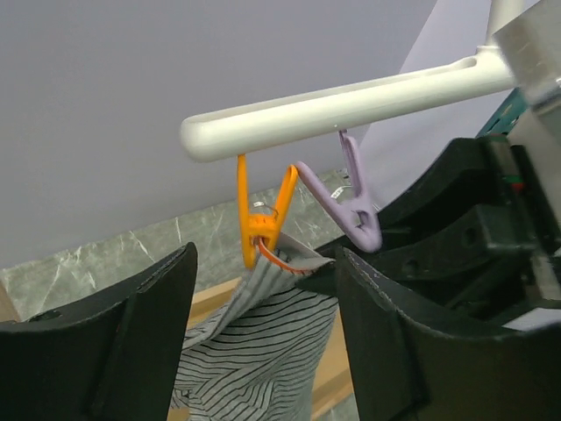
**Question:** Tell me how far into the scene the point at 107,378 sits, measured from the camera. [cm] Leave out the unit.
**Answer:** 7.4

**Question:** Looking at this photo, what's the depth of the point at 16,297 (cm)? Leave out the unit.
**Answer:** 50.1

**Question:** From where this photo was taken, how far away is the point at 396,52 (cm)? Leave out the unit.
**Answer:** 75.1

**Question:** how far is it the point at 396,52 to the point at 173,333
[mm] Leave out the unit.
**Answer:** 803

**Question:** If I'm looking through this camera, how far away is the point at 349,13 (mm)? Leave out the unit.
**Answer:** 589

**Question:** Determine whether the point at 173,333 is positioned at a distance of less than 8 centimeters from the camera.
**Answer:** no

